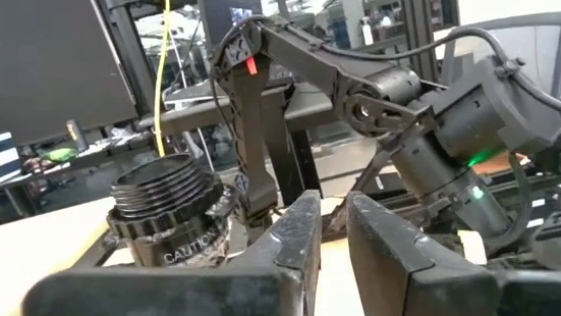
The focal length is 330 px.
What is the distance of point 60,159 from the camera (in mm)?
2035

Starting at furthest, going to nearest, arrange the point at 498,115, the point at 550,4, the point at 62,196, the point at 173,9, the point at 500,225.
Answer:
1. the point at 62,196
2. the point at 550,4
3. the point at 173,9
4. the point at 500,225
5. the point at 498,115

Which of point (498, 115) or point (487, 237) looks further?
point (487, 237)

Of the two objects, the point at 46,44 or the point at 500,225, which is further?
the point at 46,44

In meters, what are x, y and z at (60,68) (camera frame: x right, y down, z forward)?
(-1.947, -0.792, 2.993)

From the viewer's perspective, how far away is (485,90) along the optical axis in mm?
228

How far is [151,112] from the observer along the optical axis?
1.056 m

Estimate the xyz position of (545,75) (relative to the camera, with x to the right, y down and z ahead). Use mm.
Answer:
(772, -239, 903)

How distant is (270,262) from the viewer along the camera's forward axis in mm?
62

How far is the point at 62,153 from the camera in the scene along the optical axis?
2080mm

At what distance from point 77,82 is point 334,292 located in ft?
10.809

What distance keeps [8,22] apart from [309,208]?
3744 millimetres

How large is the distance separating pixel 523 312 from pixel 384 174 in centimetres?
80.0

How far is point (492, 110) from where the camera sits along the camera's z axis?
8.89 inches

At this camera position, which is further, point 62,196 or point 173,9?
point 62,196

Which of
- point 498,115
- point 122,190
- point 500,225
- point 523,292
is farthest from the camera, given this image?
point 500,225

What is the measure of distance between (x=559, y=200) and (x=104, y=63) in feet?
11.033

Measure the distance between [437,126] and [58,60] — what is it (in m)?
3.517

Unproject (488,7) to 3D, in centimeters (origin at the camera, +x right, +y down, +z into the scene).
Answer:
(153.4, -110.9, 230.1)

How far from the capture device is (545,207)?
2.033 ft

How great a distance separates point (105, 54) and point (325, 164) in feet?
7.254

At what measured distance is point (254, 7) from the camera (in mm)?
1294

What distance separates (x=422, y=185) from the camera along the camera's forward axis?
11.18 inches
